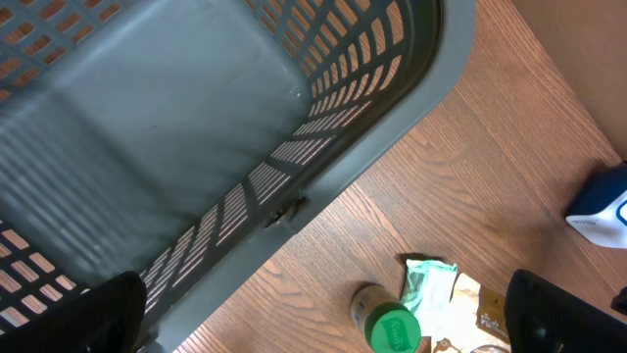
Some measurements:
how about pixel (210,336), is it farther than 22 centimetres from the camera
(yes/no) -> yes
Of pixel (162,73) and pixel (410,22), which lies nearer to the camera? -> pixel (410,22)
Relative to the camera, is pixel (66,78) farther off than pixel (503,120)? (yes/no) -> no
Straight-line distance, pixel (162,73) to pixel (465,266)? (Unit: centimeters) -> approx. 50.5 centimetres
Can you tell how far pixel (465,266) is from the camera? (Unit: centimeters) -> approx. 49.2 centimetres
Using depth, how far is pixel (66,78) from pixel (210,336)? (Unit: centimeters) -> approx. 36.0 centimetres
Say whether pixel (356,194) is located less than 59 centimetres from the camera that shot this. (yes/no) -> yes
